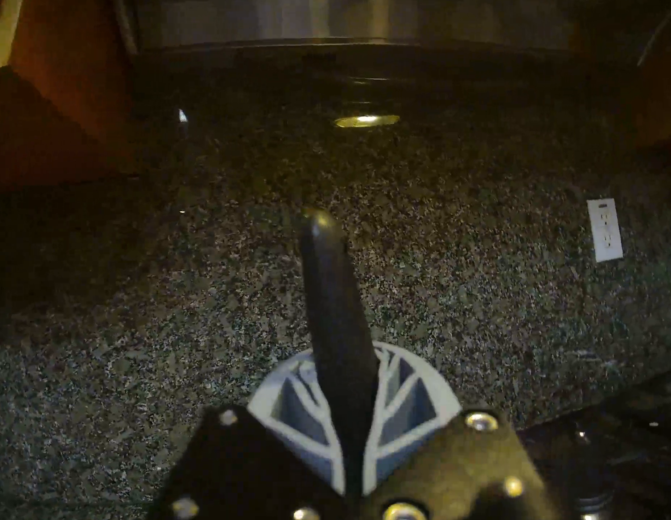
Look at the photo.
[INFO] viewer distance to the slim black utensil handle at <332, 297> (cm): 11
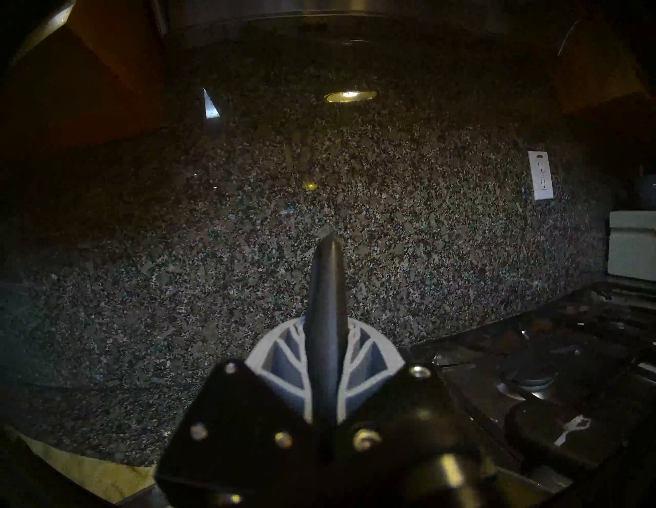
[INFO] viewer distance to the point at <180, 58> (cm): 38
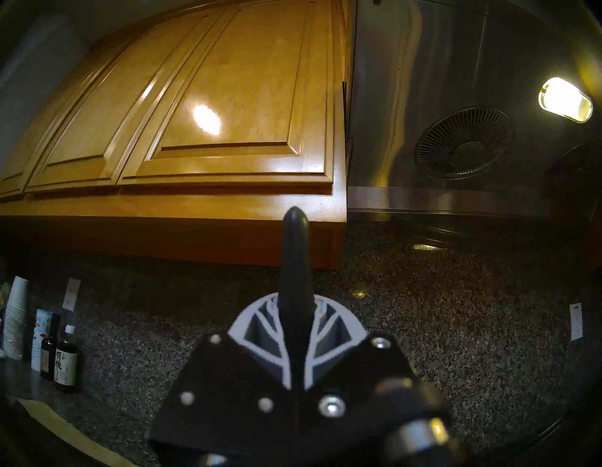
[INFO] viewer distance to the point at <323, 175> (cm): 36
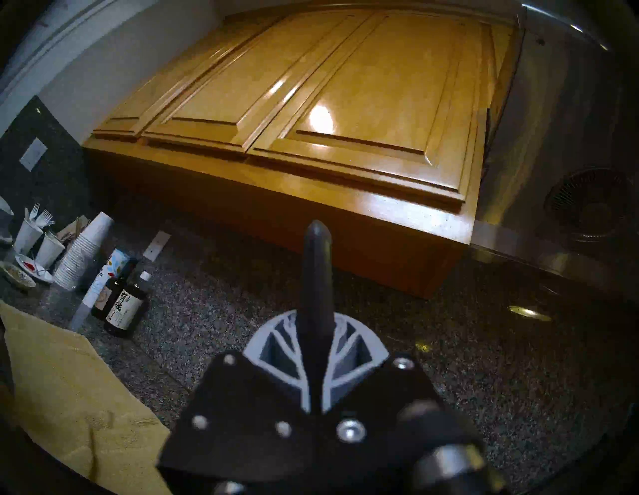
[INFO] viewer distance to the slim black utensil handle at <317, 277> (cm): 11
